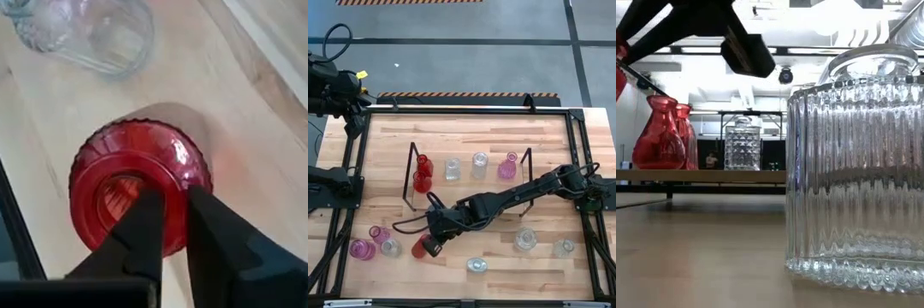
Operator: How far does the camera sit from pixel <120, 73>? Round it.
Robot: around 26 cm
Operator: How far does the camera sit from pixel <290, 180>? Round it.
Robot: around 21 cm
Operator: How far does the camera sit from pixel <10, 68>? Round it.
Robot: around 33 cm
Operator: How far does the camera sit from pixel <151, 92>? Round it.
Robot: around 26 cm
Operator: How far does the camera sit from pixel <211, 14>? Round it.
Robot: around 24 cm
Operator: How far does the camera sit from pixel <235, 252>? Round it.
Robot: around 7 cm
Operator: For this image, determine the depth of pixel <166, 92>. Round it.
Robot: around 25 cm
